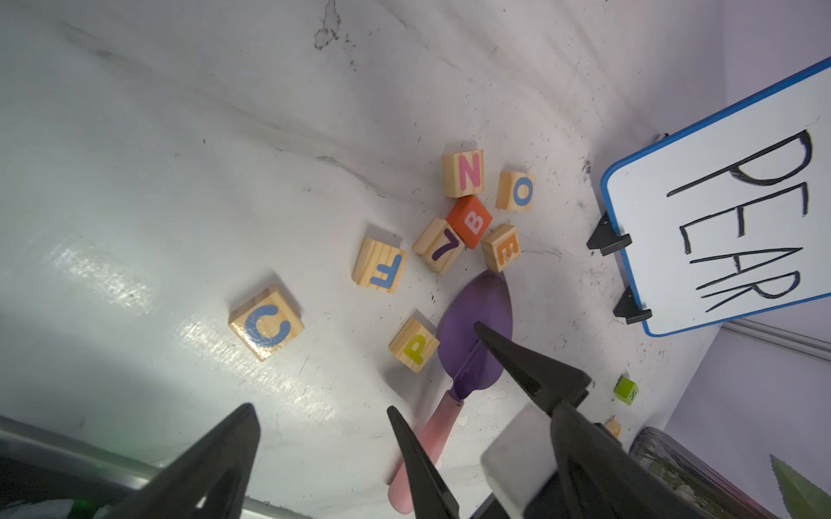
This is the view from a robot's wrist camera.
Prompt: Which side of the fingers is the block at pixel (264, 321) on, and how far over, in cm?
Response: Best guess: 8.3 centimeters left.

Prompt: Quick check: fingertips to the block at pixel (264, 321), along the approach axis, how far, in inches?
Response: Looks like 2.8 inches.

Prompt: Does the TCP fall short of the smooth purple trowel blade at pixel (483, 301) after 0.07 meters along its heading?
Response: yep

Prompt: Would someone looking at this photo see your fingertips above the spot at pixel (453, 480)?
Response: Yep.

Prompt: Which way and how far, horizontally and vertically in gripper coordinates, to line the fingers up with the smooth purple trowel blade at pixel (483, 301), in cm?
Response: The gripper should go 6.5 centimeters right and 6.1 centimeters down.

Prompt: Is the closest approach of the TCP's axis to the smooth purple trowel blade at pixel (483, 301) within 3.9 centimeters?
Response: nope

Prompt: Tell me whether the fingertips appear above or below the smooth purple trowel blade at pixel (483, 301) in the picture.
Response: In the picture, the fingertips are below the smooth purple trowel blade at pixel (483, 301).

